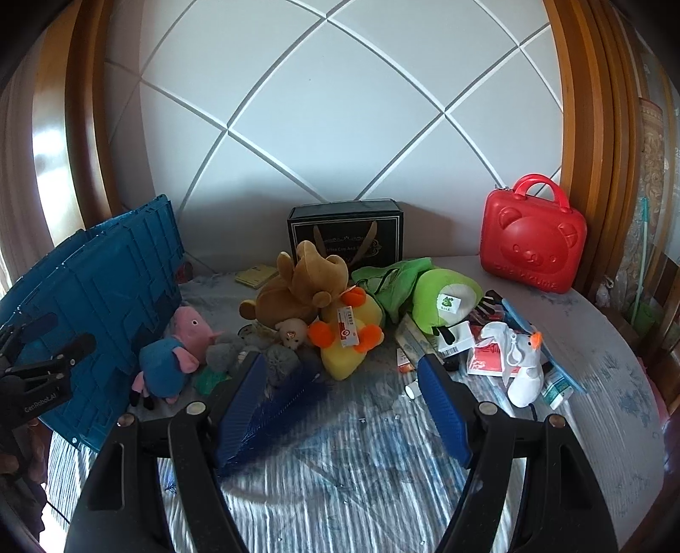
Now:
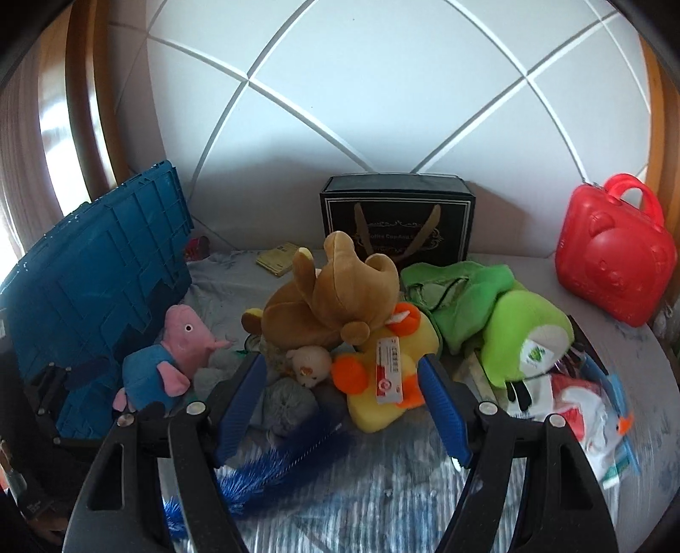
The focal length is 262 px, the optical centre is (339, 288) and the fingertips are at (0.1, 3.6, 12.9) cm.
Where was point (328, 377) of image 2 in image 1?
[306, 340]
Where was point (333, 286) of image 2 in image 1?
[305, 270]
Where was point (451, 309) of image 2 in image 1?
[389, 290]
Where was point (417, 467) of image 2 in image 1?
[381, 400]
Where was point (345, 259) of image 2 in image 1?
[312, 255]
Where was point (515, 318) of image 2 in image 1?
[430, 283]
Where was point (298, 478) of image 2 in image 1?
[291, 419]
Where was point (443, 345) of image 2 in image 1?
[385, 314]
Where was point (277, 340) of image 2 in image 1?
[268, 317]
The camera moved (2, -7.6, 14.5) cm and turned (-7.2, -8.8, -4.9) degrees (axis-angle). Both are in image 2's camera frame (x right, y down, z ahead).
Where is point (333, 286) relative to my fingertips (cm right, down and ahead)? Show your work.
Match in image 1: (305, 270)
Lens distortion: small
Without the rotation = (305, 270) rotated by (7.2, 8.8, 4.9) degrees = (348, 236)
Disparity in y = 236 - 286 = -50 px
Pixels from centre = 236 - 288 = -52 px
Depth = (focal length * move down - pixels from centre * move ahead) / disparity = (262 * (-7.6) - (-52) * 14.5) / (-50) = (-1991.2 - (-754)) / (-50) = -1237.2 / (-50) = 24.7 cm
Right of the camera = (x - centre x) * depth / focal length = (333 - 339) * 24.7 / 262 = -0.6 cm
Down from the camera = (y - centre y) * depth / focal length = (286 - 288) * 24.7 / 262 = -0.2 cm
From the fingertips = (right, down, depth) - fingertips = (-0.6, -0.2, 24.7) - (0.1, 3.6, 12.9) = (-0.7, -3.8, 11.8) cm
Would closing now pinch that exact spot? no
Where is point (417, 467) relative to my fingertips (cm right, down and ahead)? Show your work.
Match in image 1: (381, 400)
Lens distortion: too large to triangulate
Depth by eye: about 24.8 cm
Right of the camera: about 9.4 cm
Down from the camera: about 21.4 cm
From the fingertips = (right, down, depth) - fingertips = (9.4, 21.4, 24.8) - (0.1, 3.6, 12.9) = (9.3, 17.8, 11.9) cm
Would closing now pinch that exact spot? no
